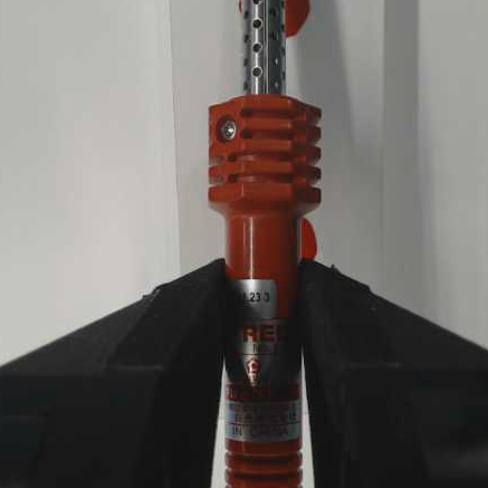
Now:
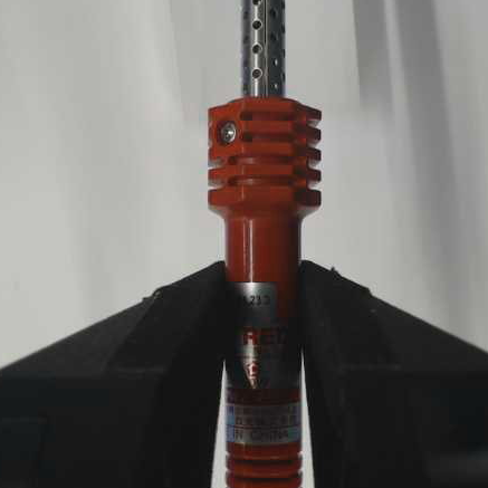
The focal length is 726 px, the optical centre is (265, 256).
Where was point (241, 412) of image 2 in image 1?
moved
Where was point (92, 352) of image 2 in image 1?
on the gripper
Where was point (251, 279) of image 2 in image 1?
moved
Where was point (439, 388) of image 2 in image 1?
on the gripper
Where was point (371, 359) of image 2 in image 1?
on the gripper
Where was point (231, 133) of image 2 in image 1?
moved
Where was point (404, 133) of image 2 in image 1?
hidden
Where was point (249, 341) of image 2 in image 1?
moved
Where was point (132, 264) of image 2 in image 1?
out of view
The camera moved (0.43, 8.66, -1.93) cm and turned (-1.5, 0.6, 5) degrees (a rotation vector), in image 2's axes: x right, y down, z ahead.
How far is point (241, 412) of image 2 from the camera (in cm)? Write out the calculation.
Match in image 1: it moved, so can't triangulate
Estimated depth: about 14.9 cm
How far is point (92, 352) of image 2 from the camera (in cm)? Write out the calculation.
Match in image 1: it moves with the camera, so can't triangulate
Estimated depth: about 9.2 cm
